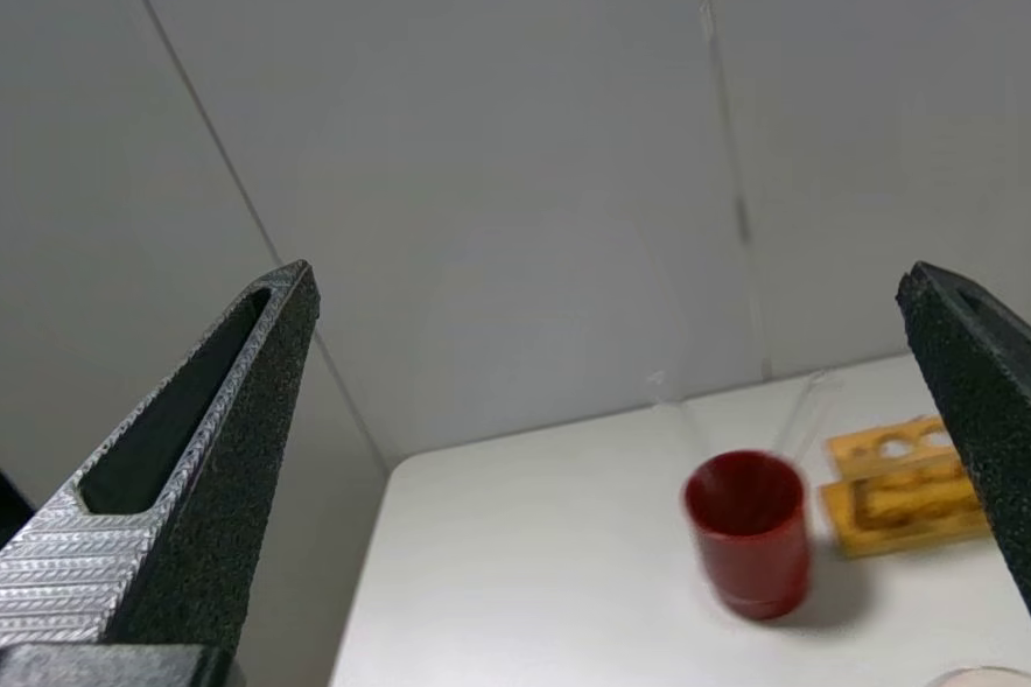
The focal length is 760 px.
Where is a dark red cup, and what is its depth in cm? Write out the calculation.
Position in the image: (747, 490)
Endpoints: (730, 451), (781, 615)
Apparent span = √((781 − 730)² + (615 − 451)²) = 172 px
Real span ≈ 11.1 cm
Depth = focal length × real span / apparent span = 760 × 11.1 / 172 = 49.0 cm
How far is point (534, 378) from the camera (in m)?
0.73
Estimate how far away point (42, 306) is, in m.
0.69
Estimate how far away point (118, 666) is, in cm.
6.1
